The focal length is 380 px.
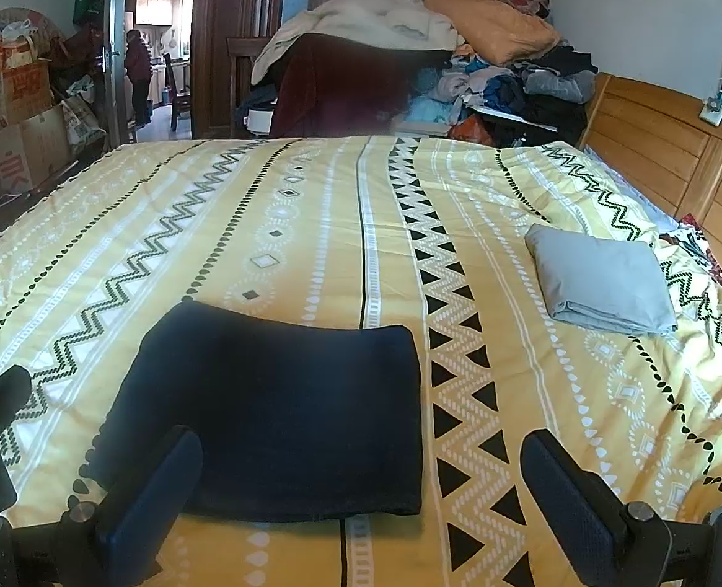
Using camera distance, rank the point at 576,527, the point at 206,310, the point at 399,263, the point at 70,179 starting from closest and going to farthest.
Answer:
the point at 576,527
the point at 206,310
the point at 399,263
the point at 70,179

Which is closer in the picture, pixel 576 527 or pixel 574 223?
pixel 576 527

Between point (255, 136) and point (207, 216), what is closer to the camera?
point (207, 216)

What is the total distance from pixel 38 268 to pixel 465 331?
799mm

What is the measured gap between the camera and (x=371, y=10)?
56.29 inches

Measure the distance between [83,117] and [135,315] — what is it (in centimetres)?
192.1

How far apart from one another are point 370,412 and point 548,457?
0.29 meters

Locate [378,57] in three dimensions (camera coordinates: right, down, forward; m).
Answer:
(0.076, -1.037, 1.450)

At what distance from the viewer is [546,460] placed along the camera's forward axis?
3.42 inches

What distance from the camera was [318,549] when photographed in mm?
278

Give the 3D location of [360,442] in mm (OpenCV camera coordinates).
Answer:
(-1, 140, 342)

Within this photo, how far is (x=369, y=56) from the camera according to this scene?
144.3 centimetres

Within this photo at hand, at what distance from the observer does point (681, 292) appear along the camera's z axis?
58.9 centimetres

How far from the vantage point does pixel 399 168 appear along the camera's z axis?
3.774 ft

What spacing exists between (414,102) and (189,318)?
1584mm

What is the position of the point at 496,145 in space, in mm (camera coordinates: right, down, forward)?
(601, -669, 1551)

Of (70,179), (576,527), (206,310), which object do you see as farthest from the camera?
(70,179)

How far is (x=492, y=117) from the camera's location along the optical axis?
1436 mm

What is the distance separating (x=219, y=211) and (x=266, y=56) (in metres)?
1.27

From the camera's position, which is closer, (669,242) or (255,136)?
(669,242)

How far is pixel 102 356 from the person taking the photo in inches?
16.44

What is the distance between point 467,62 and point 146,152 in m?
1.44

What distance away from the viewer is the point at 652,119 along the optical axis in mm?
992
